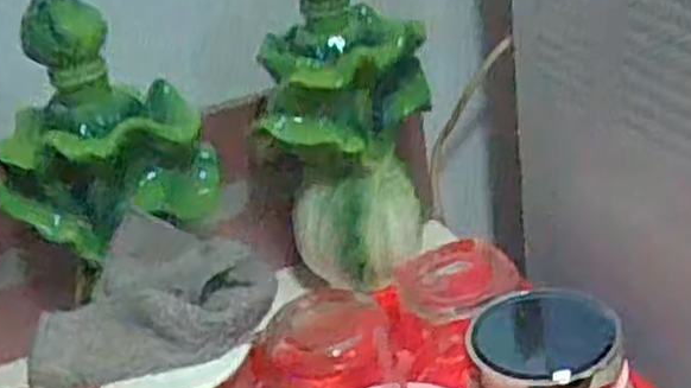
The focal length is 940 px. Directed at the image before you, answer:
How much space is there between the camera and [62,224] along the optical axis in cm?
55.2

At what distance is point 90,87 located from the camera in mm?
544

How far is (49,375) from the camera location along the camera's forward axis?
0.483 meters

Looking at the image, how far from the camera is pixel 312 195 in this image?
645 millimetres

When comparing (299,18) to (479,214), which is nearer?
(299,18)

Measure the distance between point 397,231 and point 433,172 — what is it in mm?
135

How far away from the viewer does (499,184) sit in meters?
0.832

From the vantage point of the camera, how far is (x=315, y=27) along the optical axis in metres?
0.658

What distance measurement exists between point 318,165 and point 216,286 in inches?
6.44

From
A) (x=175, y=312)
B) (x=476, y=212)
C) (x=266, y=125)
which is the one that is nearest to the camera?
(x=175, y=312)

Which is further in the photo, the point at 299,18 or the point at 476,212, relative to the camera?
the point at 476,212

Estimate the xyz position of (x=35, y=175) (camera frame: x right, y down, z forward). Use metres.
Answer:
(-0.171, -0.010, 0.541)

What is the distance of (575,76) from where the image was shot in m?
0.591

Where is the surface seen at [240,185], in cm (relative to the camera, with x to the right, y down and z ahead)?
(-7.0, -0.5, 64.5)

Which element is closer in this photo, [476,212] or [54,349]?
[54,349]

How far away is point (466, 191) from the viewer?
825mm

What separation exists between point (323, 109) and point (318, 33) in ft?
0.291

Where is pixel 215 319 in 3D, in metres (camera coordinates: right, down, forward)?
(-0.065, 0.063, 0.476)

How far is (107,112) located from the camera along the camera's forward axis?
0.552 m

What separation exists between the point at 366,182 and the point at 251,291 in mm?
181

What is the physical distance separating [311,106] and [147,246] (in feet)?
0.438

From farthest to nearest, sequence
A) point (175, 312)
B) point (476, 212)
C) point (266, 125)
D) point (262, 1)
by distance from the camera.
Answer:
point (476, 212) → point (262, 1) → point (266, 125) → point (175, 312)

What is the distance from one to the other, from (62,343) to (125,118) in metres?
0.137
